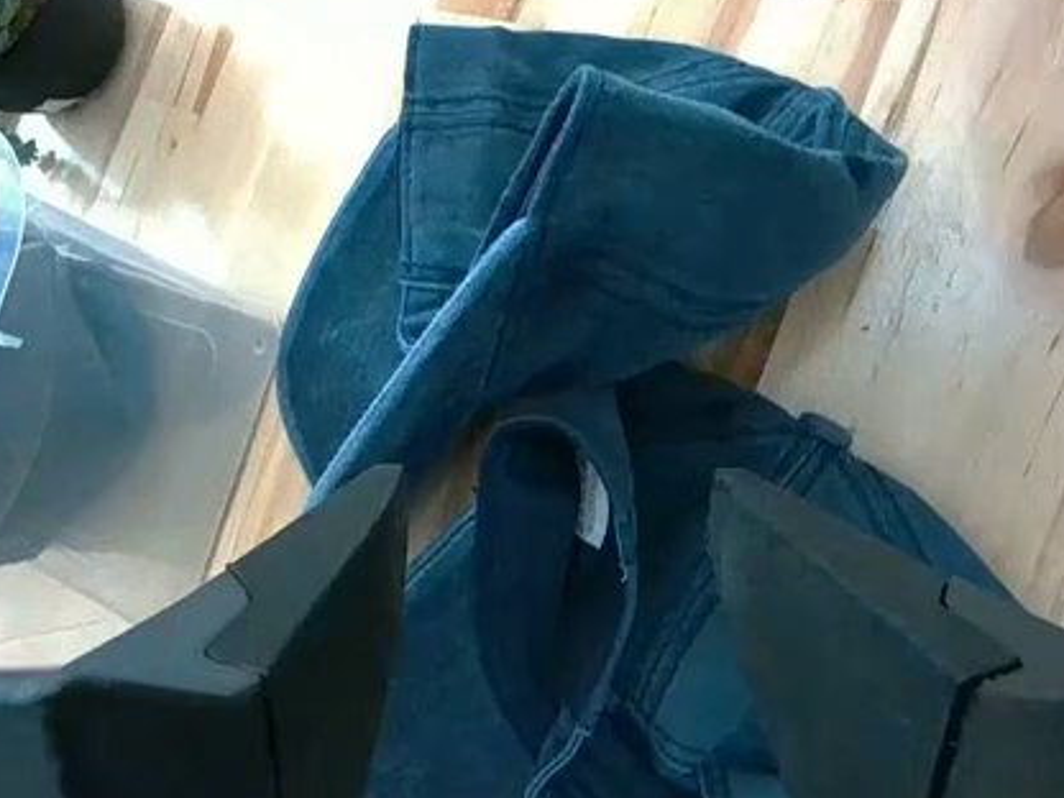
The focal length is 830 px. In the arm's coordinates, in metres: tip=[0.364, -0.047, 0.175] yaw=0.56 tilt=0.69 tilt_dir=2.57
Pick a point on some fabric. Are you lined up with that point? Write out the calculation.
Fabric: pixel (620, 185)
Going straight down, the gripper lands at: (704, 557)
Gap right in the image ≈ -0.002 m
Gap up in the image ≈ 0.076 m
Image right, in the arm's axes = (cos(yaw), sin(yaw)) = (cos(0.56), sin(0.56)) = (0.847, 0.531)
Image up, in the arm's axes = (-sin(yaw), cos(yaw)) = (-0.531, 0.847)
Move = gap right × image right + gap up × image up = -0.002 × (0.847, 0.531) + 0.076 × (-0.531, 0.847) = (-0.042, 0.063) m
New position = tip + move = (0.364, -0.047) + (-0.042, 0.063) = (0.322, 0.016) m
Length of the move = √((-0.042)² + 0.063²) = 0.076 m
Lined up (within 0.02 m)? 0.076 ≥ 0.02, so no
